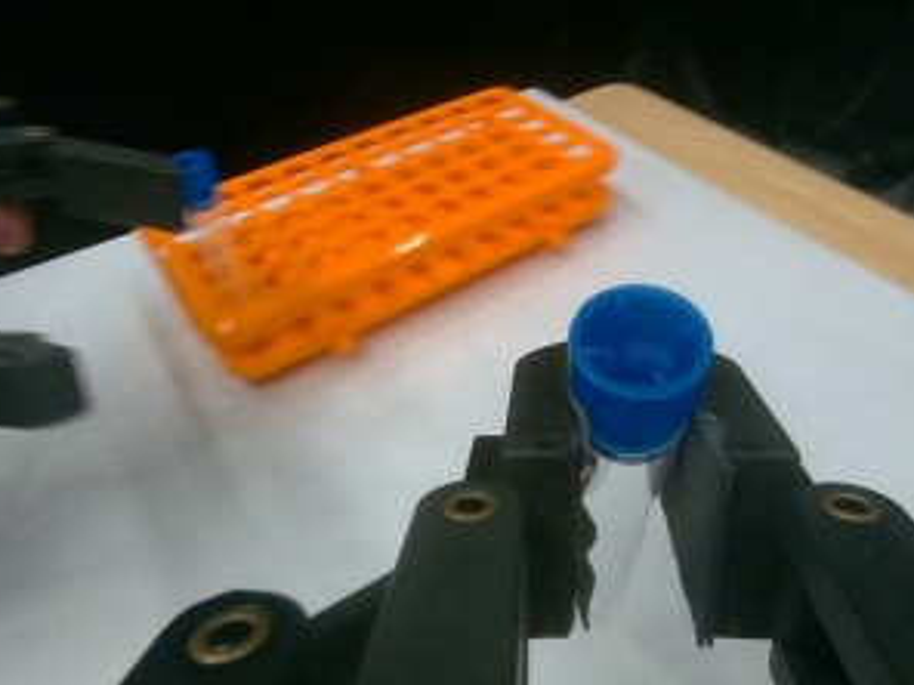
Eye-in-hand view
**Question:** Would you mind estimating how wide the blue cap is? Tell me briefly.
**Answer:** Approximately 1.6 centimetres.

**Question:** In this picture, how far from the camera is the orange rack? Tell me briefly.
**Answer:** 34.9 centimetres or so.

